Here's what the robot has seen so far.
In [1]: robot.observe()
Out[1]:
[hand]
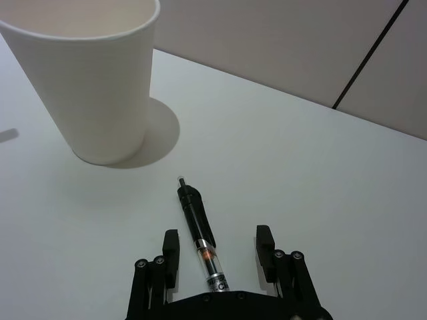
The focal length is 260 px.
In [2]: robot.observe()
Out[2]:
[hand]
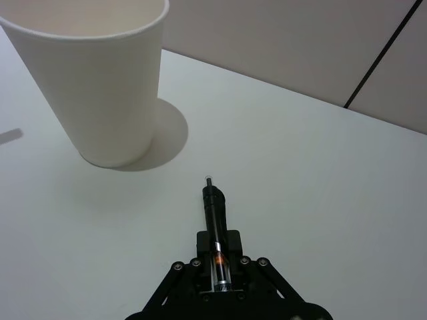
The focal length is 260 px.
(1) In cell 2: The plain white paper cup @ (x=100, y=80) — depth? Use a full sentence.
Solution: The plain white paper cup @ (x=100, y=80) is at a depth of 143 millimetres.
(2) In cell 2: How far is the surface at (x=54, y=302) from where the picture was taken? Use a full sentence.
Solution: The z-distance from the camera to the surface at (x=54, y=302) is 153 millimetres.
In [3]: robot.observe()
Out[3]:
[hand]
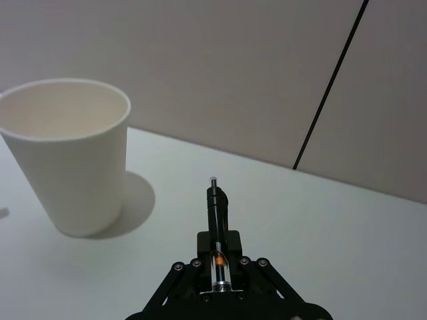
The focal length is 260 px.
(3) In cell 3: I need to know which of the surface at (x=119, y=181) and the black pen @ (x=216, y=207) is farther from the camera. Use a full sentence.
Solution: Comparing how far the surface at (x=119, y=181) and the black pen @ (x=216, y=207) are from the camera, the farther is the surface at (x=119, y=181).
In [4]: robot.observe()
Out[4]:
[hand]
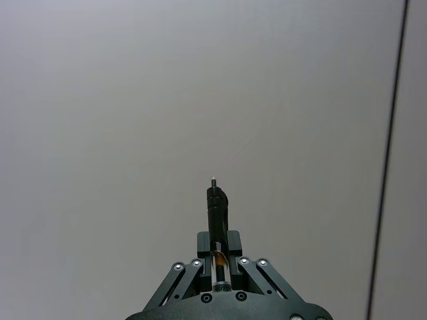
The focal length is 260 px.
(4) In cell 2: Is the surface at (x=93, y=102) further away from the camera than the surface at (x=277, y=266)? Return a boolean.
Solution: False
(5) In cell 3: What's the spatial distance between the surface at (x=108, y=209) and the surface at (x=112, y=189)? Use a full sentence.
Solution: Taking depth into account, the surface at (x=108, y=209) and the surface at (x=112, y=189) are 24 millimetres apart.
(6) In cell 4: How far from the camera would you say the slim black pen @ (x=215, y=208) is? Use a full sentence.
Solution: The distance from the camera to the slim black pen @ (x=215, y=208) is 161 millimetres.
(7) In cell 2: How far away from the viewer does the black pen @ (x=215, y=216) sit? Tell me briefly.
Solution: The depth at the black pen @ (x=215, y=216) is 170 millimetres.
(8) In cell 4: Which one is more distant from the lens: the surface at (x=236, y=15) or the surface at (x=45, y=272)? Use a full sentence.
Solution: From the camera's viewpoint, the farther of the surface at (x=236, y=15) and the surface at (x=45, y=272) is the surface at (x=45, y=272).
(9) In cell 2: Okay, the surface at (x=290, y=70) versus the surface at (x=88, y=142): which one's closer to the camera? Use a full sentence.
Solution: Between the surface at (x=88, y=142) and the surface at (x=290, y=70), the nearer to the camera turns out to be the surface at (x=88, y=142).
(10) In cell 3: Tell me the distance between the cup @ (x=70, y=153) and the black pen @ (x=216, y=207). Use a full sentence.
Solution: The vector from the cup @ (x=70, y=153) to the black pen @ (x=216, y=207) has a length of 105 millimetres.
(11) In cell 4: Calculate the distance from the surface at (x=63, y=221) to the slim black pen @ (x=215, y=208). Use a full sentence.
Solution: Between the surface at (x=63, y=221) and the slim black pen @ (x=215, y=208), the distance is 351 millimetres.
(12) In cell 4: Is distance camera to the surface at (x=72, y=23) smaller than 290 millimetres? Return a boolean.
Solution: False
